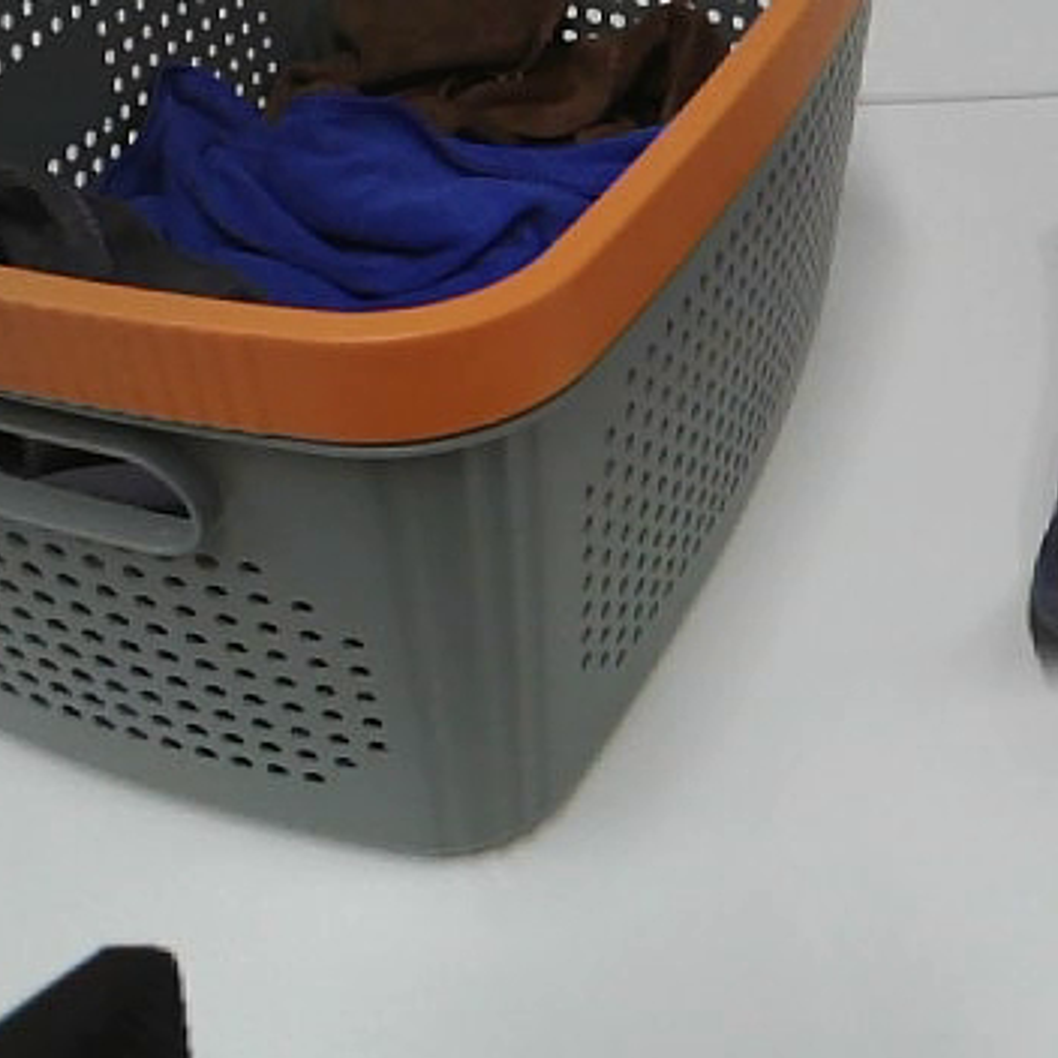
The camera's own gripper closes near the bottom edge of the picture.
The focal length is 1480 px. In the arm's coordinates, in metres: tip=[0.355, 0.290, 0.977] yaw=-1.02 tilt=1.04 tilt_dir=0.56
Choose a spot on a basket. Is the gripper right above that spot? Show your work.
Basket: at (431, 533)
Spot straight below the gripper: below the picture
Error right in the picture ≈ -0.048 m
Error up in the picture ≈ 0.162 m
Picture right, in the arm's axes = (cos(yaw), sin(yaw)) = (cos(-1.02), sin(-1.02)) = (0.523, -0.852)
Picture up, in the arm's axes = (-sin(yaw), cos(yaw)) = (0.852, 0.523)
Move = error right * picture right + error up * picture up = -0.048 * (0.523, -0.852) + 0.162 * (0.852, 0.523) = (0.113, 0.126) m
New position = tip + move = (0.355, 0.290) + (0.113, 0.126) = (0.468, 0.416) m
Distance to move = sqrt(0.113^2 + 0.126^2) = 0.169 m
Lined up (within 0.02 m)? 0.169 >= 0.02, so no
